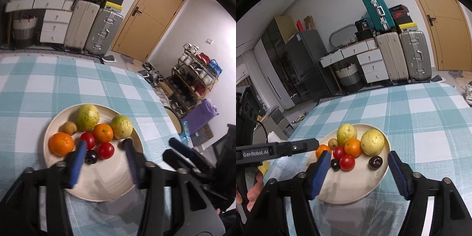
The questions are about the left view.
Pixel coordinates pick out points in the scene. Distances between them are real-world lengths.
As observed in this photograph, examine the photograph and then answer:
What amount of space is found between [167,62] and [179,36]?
0.726 meters

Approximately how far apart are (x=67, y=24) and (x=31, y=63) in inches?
52.05

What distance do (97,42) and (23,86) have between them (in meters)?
1.552

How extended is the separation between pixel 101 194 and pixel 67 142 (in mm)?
117

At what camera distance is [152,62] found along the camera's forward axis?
95.79 inches

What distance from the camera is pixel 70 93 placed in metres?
0.290

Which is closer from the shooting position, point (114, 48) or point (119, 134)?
point (119, 134)

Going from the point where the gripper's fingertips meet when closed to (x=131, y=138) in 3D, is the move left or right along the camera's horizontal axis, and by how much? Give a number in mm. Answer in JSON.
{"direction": "right", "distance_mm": 51}

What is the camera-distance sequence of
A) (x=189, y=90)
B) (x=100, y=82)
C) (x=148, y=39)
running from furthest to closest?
(x=148, y=39) → (x=189, y=90) → (x=100, y=82)

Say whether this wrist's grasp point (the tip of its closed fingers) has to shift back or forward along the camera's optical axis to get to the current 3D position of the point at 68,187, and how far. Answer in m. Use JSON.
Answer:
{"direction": "back", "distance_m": 0.067}

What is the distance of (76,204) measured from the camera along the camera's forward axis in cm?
14.9

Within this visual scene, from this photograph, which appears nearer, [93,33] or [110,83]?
[110,83]

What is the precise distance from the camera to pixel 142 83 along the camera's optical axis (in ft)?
1.779

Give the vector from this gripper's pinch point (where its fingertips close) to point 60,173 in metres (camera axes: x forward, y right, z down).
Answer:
(-0.067, -0.024, 0.010)

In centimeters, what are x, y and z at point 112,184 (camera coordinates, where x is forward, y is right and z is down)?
(20.3, -0.9, 13.9)

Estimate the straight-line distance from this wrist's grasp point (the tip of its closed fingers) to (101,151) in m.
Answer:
0.089

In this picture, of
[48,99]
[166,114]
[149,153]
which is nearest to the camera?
[48,99]

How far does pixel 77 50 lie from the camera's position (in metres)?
1.394

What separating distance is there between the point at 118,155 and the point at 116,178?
55mm

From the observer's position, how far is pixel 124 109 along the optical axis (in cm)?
35.2

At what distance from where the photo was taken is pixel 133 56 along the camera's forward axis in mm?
2304

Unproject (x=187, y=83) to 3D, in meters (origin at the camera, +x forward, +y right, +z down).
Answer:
(1.493, 1.150, -0.541)

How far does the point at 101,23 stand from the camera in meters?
1.107

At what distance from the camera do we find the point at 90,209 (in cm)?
15.5

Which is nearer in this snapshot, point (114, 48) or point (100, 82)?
point (100, 82)

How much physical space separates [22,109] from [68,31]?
5.038ft

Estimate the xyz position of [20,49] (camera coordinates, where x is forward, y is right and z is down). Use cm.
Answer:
(91.4, -140.9, -101.8)
